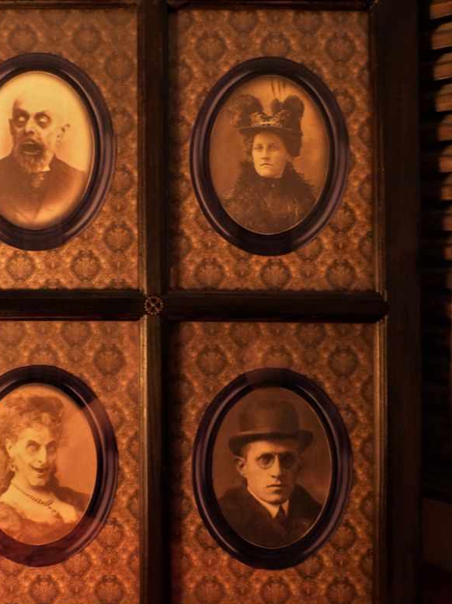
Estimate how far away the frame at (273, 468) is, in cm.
57.5
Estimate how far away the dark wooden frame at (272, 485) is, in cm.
57.5
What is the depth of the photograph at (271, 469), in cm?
57.5
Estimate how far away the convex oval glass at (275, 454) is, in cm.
57.5
